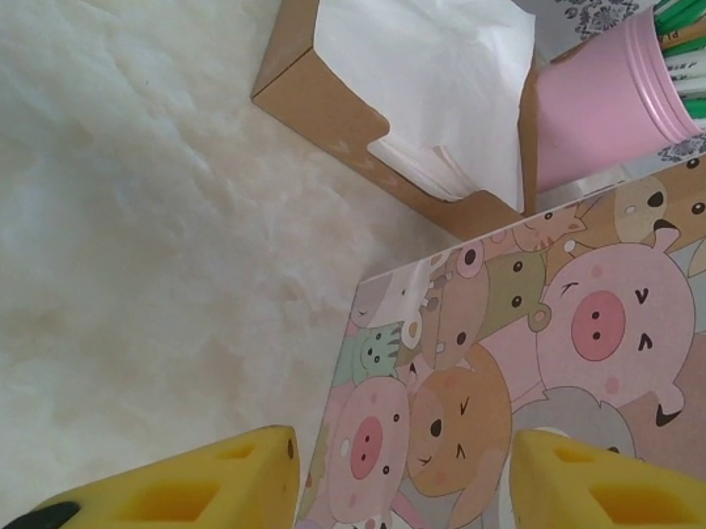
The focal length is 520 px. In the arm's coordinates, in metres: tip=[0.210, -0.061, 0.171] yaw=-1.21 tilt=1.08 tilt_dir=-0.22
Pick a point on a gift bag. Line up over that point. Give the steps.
Gift bag: pixel (580, 379)
Spot straight below the gripper: (107, 458)
Error right in the image ≈ 0.098 m
Error up in the image ≈ 0.026 m
Image right, in the arm's axes = (cos(yaw), sin(yaw)) = (cos(-1.21), sin(-1.21)) = (0.353, -0.936)
Image up, in the arm's axes = (-sin(yaw), cos(yaw)) = (0.936, 0.353)
Move = error right × image right + error up × image up = 0.098 × (0.353, -0.936) + 0.026 × (0.936, 0.353) = (0.059, -0.083) m
New position = tip + move = (0.210, -0.061) + (0.059, -0.083) = (0.269, -0.144) m
Distance to move = √(0.059² + (-0.083)²) = 0.102 m
Lined up before moving (within 0.02 m)? 0.102 ≥ 0.02, so no
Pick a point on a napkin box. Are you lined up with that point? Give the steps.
Napkin box: pixel (318, 91)
Spot straight below the gripper: (107, 458)
Error right in the image ≈ 0.055 m
Error up in the image ≈ 0.186 m
Image right, in the arm's axes = (cos(yaw), sin(yaw)) = (cos(-1.21), sin(-1.21)) = (0.353, -0.936)
Image up, in the arm's axes = (-sin(yaw), cos(yaw)) = (0.936, 0.353)
Move = error right × image right + error up × image up = 0.055 × (0.353, -0.936) + 0.186 × (0.936, 0.353) = (0.194, 0.014) m
New position = tip + move = (0.210, -0.061) + (0.194, 0.014) = (0.404, -0.047) m
Distance to move = √(0.194² + 0.014²) = 0.195 m
Lined up (within 0.02 m)? 0.195 ≥ 0.02, so no
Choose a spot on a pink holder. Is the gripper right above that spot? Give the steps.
Pink holder: pixel (600, 110)
Spot straight below the gripper: (107, 458)
Error right in the image ≈ 0.270 m
Error up in the image ≈ 0.258 m
Image right, in the arm's axes = (cos(yaw), sin(yaw)) = (cos(-1.21), sin(-1.21)) = (0.353, -0.936)
Image up, in the arm's axes = (-sin(yaw), cos(yaw)) = (0.936, 0.353)
Move = error right × image right + error up × image up = 0.270 × (0.353, -0.936) + 0.258 × (0.936, 0.353) = (0.337, -0.162) m
New position = tip + move = (0.210, -0.061) + (0.337, -0.162) = (0.547, -0.223) m
Distance to move = √(0.337² + (-0.162)²) = 0.374 m
Lined up (within 0.02 m)? 0.374 ≥ 0.02, so no
